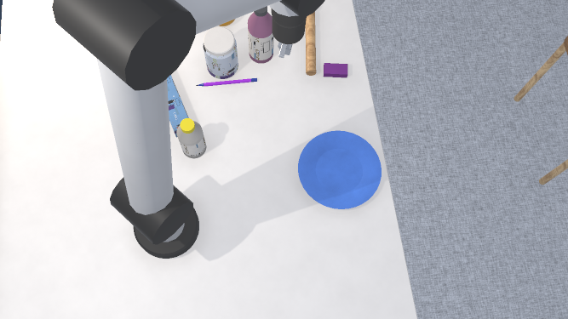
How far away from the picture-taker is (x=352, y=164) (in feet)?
4.184

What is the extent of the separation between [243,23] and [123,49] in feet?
2.893

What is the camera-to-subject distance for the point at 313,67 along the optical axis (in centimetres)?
134.2

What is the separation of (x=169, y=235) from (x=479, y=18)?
2.027 meters

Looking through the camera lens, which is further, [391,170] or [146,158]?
[391,170]

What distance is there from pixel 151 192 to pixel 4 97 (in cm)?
63.3

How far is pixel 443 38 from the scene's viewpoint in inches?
98.69

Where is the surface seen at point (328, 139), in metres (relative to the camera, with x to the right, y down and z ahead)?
(0.102, -0.047, 1.288)

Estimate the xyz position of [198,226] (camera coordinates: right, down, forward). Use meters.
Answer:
(-0.184, 0.145, 1.198)

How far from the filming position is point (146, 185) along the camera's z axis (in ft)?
2.908

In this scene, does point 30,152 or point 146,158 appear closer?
point 146,158

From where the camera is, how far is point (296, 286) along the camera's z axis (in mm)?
1175

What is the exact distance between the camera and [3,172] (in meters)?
1.246

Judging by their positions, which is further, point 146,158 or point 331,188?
point 331,188

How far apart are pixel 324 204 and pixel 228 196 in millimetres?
215

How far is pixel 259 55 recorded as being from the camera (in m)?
1.336

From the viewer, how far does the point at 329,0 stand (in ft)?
4.734
